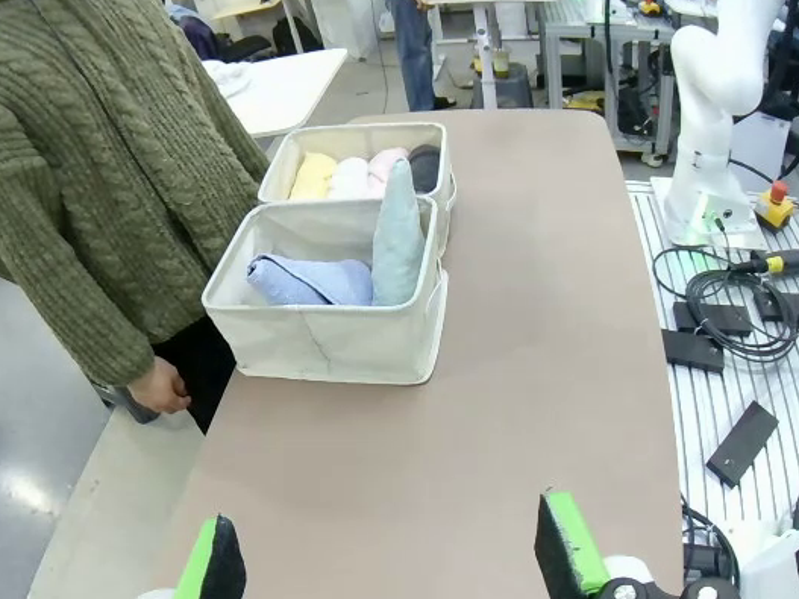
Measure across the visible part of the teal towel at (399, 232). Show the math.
True span ~ 5.8 cm
Opposite edges: (377, 232), (422, 234)
Apparent span = sqrt((422 - 377)**2 + (234 - 232)**2) = 45 px
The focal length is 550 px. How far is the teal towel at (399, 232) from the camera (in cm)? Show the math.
Distance from the camera = focal length * true span / apparent span = 550 * 5.8 / 45 = 70.9 cm
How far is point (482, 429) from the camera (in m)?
0.634
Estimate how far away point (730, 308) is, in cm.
78.8
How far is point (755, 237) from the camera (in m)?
0.864
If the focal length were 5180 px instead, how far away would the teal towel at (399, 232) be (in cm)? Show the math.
Distance from the camera = focal length * true span / apparent span = 5180 * 5.8 / 45 = 667.6 cm
